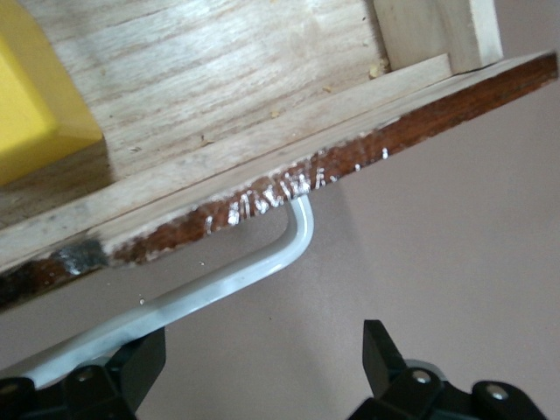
- Aligning with the white handle at column 262, row 267. Lateral correction? Vertical correction in cm? Round it. Positive means right and up.
= [0, 4]
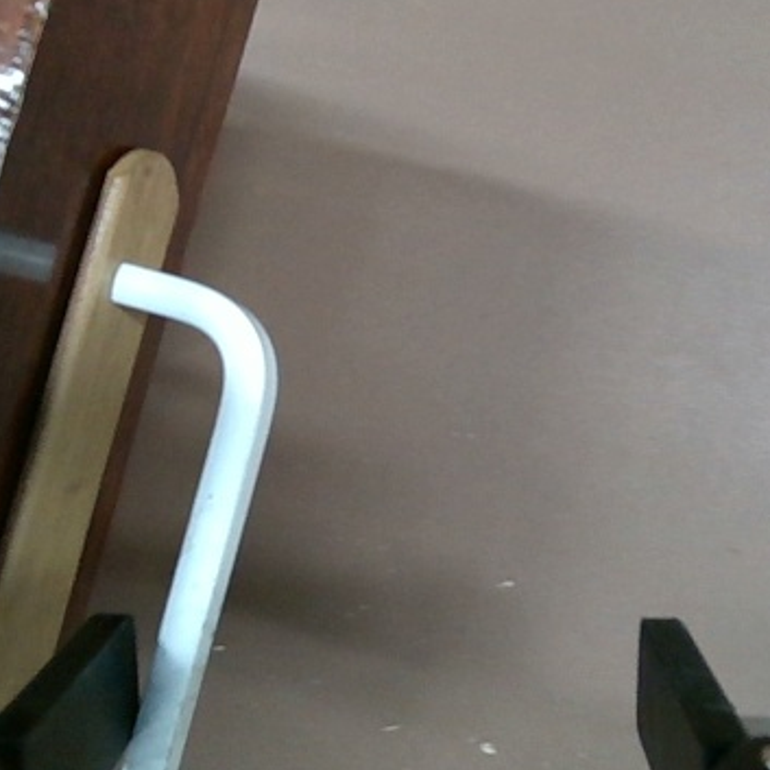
- Aligning with the handle at column 208, row 509. Lateral correction? Vertical correction in cm? Round it. Positive means right and up.
= [-3, 4]
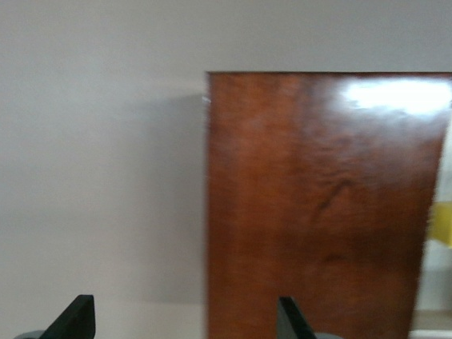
- Aligning with the box at column 446, row 224. Lateral correction? Vertical correction in cm? Round it. Count right and up as positive.
= [33, 0]
